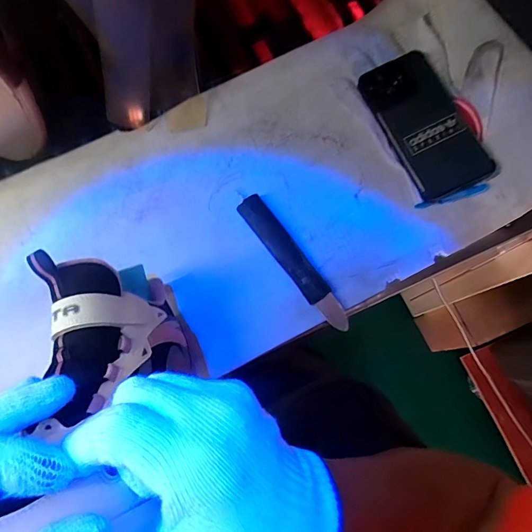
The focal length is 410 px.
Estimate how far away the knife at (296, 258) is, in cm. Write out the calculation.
Opposite edges: (245, 199), (347, 330)
True size parallel to the image plane ~ 17.3 cm
Size in the image = sqrt((347 - 245)**2 + (330 - 199)**2) = 166 px
Depth = focal length * true size / size in the image = 410 * 17.3 / 166 = 42.7 cm
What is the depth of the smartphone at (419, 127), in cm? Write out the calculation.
Opposite edges: (390, 61), (465, 191)
True size parallel to the image plane ~ 16.1 cm
Size in the image = sqrt((465 - 390)**2 + (191 - 61)**2) = 150 px
Depth = focal length * true size / size in the image = 410 * 16.1 / 150 = 44.0 cm
